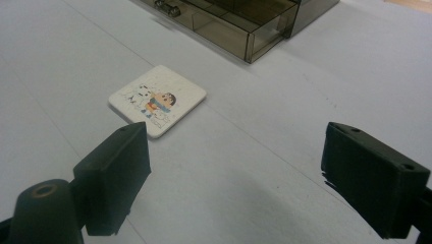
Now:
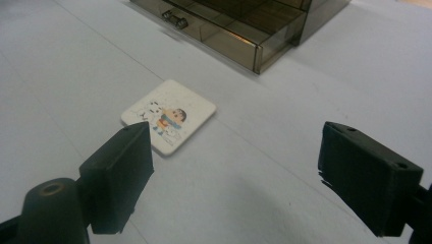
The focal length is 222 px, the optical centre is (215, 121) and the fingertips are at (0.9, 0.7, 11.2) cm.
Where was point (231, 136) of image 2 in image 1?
[221, 121]
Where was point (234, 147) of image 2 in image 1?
[224, 132]
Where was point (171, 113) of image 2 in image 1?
[160, 97]
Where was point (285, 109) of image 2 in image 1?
[276, 97]
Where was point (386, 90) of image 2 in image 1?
[375, 83]
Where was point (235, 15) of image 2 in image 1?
[228, 7]
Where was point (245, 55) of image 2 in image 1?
[236, 44]
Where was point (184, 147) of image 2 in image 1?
[173, 130]
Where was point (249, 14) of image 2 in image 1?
[242, 7]
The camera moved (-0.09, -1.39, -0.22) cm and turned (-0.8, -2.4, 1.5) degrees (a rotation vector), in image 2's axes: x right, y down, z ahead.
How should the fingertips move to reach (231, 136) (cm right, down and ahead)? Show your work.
Same point in image 1: (221, 121)
Lens distortion: small
Corrected for the turn = (221, 121) rotated by (0.8, 2.4, -1.5) degrees = (230, 118)
Shift in y = 118 - 136 = -18 px
Pixels from centre = 118 - 121 = -3 px
Depth = (focal length · move down - pixels from centre · move ahead) / shift = (222 · (-1.39) - (-3) · (-0.22)) / (-18) = (-308.58 - 0.66) / (-18) = -309.24 / (-18) = 17.2 cm
Right of the camera = (x - centre x) · depth / focal length = (231 - 215) · 17.2 / 222 = 1.2 cm
Down from the camera = (y - centre y) · depth / focal length = (136 - 121) · 17.2 / 222 = 1.2 cm
From the fingertips = (right, down, depth) - fingertips = (1.2, 1.2, 17.2) - (0.9, 0.7, 11.2) = (0.3, 0.5, 6.0) cm
Between the fingers? no
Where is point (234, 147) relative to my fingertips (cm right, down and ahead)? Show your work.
Same point in image 1: (224, 132)
Lens distortion: small
Corrected for the turn = (224, 132) rotated by (0.8, 2.4, -1.5) degrees = (234, 129)
Shift in y = 129 - 147 = -18 px
Pixels from centre = 129 - 121 = 8 px
Depth = (focal length · move down - pixels from centre · move ahead) / shift = (222 · (-1.39) - 8 · (-0.22)) / (-18) = (-308.58 - (-1.76)) / (-18) = -306.82 / (-18) = 17.0 cm
Right of the camera = (x - centre x) · depth / focal length = (234 - 215) · 17.0 / 222 = 1.5 cm
Down from the camera = (y - centre y) · depth / focal length = (147 - 121) · 17.0 / 222 = 2.0 cm
From the fingertips = (right, down, depth) - fingertips = (1.5, 2.0, 17.0) - (0.9, 0.7, 11.2) = (0.6, 1.3, 5.8) cm
Between the fingers? no
